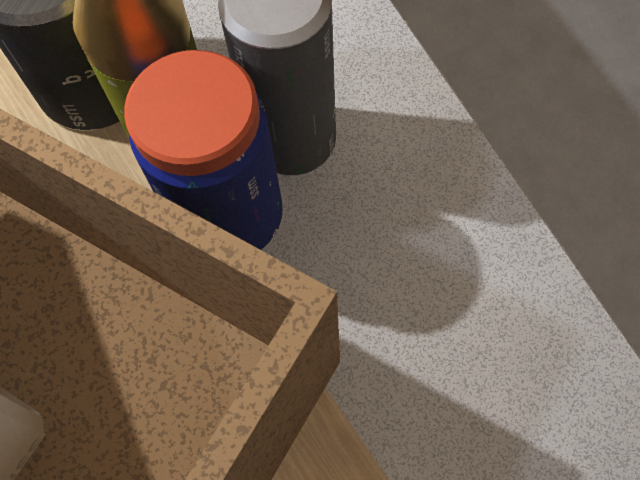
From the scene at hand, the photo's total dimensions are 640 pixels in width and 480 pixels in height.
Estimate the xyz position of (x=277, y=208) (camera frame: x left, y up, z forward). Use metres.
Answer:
(0.024, 0.018, 0.436)

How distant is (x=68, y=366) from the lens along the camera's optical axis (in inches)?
16.89

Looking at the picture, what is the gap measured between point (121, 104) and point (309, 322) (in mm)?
173

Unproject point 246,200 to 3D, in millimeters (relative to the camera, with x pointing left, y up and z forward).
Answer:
(36, 20, 386)

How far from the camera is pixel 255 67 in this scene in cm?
37.0

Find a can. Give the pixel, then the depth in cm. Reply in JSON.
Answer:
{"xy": [288, 73], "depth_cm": 37.2}

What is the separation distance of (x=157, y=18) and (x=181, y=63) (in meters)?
0.024

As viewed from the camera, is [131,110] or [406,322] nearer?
[131,110]

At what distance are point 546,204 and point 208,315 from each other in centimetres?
85.7

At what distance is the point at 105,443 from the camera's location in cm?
41.2

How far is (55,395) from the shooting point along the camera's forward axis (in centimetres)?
42.3

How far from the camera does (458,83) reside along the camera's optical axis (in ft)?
4.177

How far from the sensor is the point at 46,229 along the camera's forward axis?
461 millimetres

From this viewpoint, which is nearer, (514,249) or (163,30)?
(163,30)

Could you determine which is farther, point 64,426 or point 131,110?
point 64,426

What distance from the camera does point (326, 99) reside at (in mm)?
414

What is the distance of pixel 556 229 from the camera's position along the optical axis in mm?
1169

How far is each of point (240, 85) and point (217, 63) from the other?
16 millimetres
